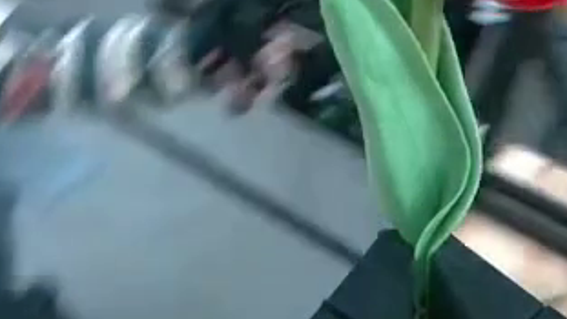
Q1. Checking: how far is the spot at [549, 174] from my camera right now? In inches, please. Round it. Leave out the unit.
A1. 29

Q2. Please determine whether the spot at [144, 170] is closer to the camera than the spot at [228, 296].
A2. No

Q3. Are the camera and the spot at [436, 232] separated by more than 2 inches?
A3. Yes

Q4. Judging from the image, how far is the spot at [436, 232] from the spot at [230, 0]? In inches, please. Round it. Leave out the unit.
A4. 20

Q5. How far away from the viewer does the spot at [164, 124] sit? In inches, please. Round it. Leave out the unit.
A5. 90

